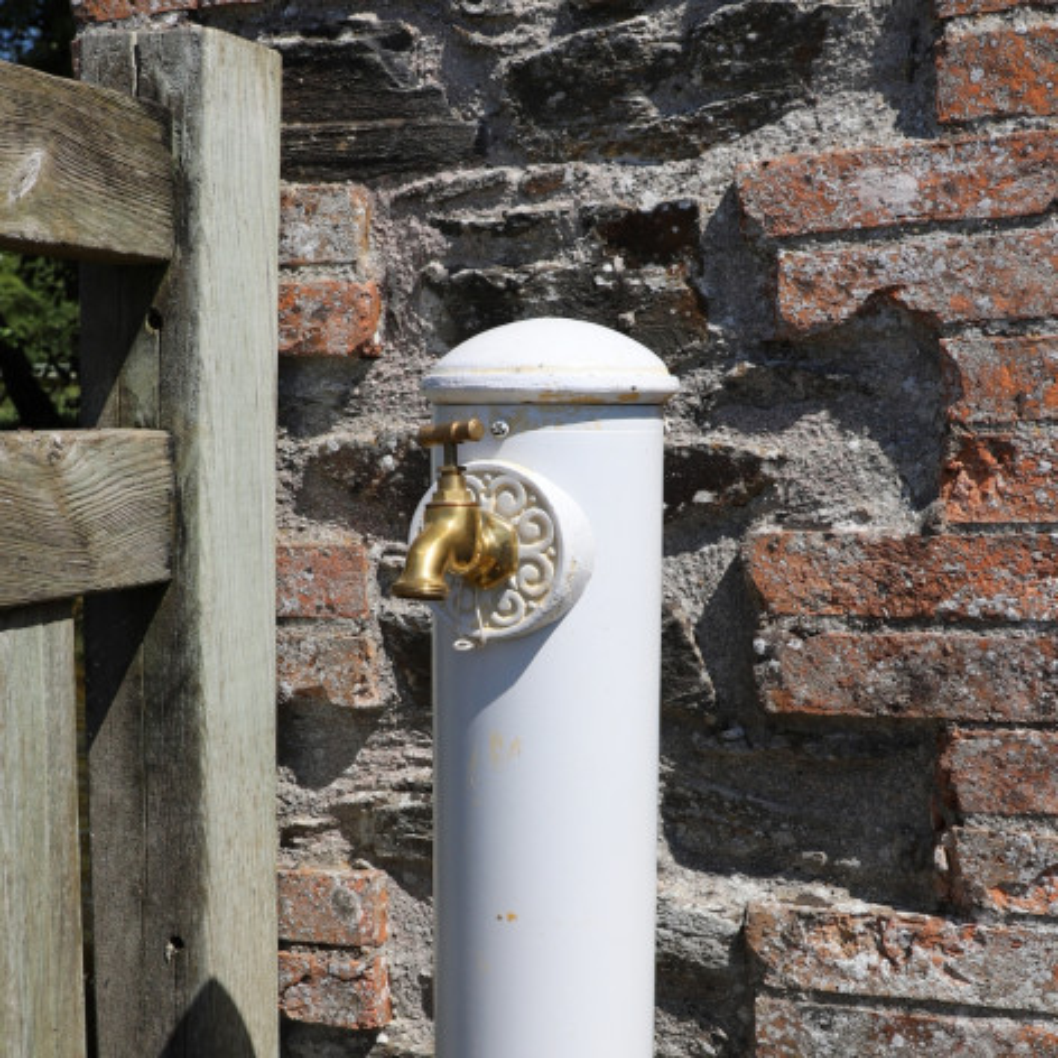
Before I do anything, I need to know how wide the brass tap at pixel (456, 527) is. Answer: ~0.05 m
What's the camera depth reading for the red brick at pixel (335, 989)? Answer: ~1.64 m
Depth estimate for the brass tap at pixel (456, 527), please. Answer: ~1.24 m
The domed white cap at pixel (550, 366) from the red brick at pixel (335, 989), distance? Answer: ~0.59 m
Please tell me how long the domed white cap at pixel (550, 366) is. Answer: ~0.14 m
